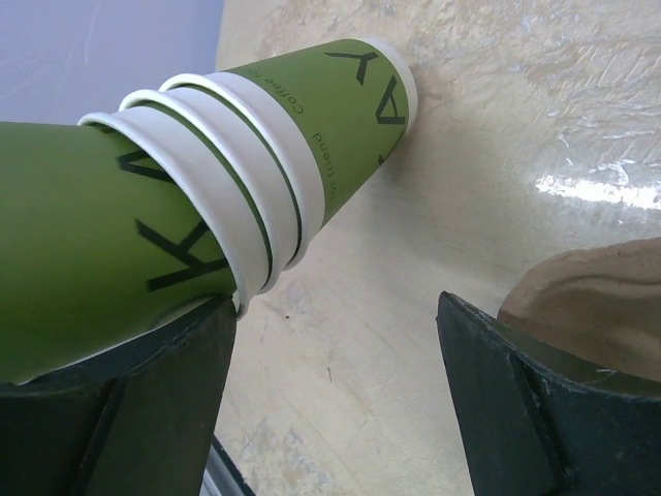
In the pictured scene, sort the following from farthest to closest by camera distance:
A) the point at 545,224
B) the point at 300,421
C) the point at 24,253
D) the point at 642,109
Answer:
1. the point at 300,421
2. the point at 545,224
3. the point at 642,109
4. the point at 24,253

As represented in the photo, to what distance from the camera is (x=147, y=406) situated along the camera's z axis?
0.08 meters

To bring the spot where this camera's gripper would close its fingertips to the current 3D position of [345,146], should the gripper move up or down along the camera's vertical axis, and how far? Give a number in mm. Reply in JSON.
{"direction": "up", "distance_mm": 62}

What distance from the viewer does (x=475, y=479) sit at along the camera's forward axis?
4.23 inches

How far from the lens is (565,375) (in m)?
0.07

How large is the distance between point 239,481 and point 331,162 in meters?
0.33

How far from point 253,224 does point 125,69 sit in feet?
1.31

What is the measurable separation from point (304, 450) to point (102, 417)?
0.26m

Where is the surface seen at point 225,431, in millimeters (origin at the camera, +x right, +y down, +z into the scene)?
(-109, 170, 388)

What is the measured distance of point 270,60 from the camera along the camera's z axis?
0.17 m

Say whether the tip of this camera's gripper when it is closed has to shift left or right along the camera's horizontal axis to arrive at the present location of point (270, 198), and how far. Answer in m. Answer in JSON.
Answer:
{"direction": "left", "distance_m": 0.021}

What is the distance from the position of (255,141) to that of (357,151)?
0.175ft

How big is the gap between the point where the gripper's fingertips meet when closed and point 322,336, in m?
0.14

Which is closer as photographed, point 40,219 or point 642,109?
point 40,219

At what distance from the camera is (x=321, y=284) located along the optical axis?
11.25 inches

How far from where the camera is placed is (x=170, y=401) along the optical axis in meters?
0.09

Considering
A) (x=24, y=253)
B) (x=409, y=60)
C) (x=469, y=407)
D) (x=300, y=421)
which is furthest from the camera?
(x=300, y=421)

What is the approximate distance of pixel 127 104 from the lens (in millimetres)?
137

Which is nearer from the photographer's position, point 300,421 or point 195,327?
point 195,327

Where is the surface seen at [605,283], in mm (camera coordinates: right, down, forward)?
(78, 9, 118)

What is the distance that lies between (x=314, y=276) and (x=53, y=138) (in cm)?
19.9

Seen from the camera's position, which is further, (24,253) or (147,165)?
(147,165)

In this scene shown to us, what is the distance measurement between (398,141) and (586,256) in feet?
0.39

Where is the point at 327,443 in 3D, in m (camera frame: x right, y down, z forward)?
(-0.007, 0.128, 0.273)

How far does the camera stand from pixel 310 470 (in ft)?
0.94

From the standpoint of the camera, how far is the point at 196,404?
10.9 centimetres

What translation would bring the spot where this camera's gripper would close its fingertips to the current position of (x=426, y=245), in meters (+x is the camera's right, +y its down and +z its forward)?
(0.048, -0.023, 0.069)
